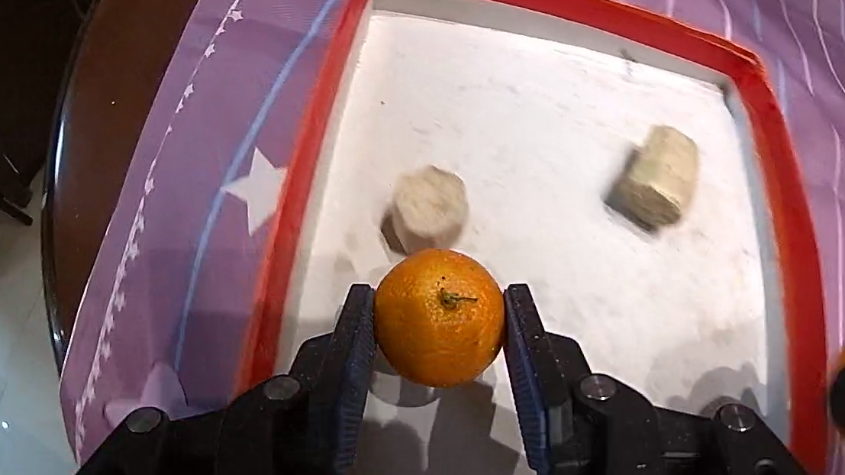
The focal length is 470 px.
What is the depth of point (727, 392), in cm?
14.8
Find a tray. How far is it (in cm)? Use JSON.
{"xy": [778, 151], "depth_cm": 17.9}
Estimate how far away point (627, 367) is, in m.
0.15
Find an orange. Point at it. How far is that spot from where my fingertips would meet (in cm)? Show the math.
Where the fingertips would meet: pixel (438, 297), depth: about 13.1 cm
Orange: pixel (440, 317), depth: about 10.3 cm
Ahead = object depth - fingertip depth = 10.3 - 13.1 = -2.8 cm
Right of the fingertips: about 0.1 cm
Down from the fingertips: about -0.3 cm
Total distance = sqrt(ahead^2 + right^2 + down^2) = sqrt((-2.8)^2 + 0.1^2 + (-0.3)^2) = 2.8 cm
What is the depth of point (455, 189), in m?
0.14
